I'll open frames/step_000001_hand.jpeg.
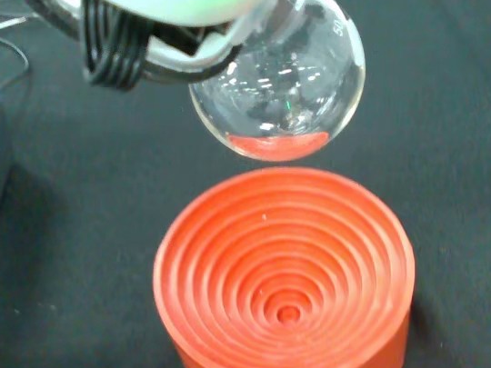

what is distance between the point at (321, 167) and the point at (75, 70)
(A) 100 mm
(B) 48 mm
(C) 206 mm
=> C
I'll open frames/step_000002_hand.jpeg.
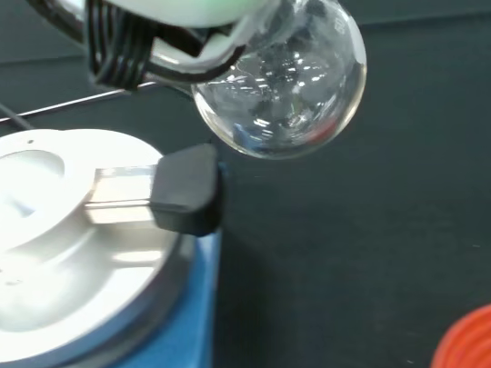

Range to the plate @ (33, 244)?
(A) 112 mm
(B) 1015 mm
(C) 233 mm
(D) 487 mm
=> C
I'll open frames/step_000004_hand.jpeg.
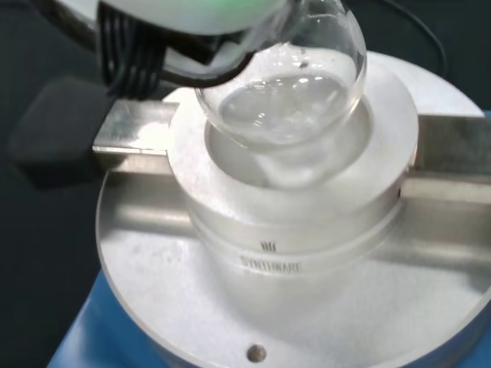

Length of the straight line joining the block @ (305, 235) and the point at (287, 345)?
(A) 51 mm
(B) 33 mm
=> B
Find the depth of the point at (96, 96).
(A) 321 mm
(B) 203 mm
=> B
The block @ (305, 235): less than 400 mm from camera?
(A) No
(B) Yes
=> B
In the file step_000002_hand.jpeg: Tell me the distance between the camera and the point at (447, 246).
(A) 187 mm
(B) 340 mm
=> B
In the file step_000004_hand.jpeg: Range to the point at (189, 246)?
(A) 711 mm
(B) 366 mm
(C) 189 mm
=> C
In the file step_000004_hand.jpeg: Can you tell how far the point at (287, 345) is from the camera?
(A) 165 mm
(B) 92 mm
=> A
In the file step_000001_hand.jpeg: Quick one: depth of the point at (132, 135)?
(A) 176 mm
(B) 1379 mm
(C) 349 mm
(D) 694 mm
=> C
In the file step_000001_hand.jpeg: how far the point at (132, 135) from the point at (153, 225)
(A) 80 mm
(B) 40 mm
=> A
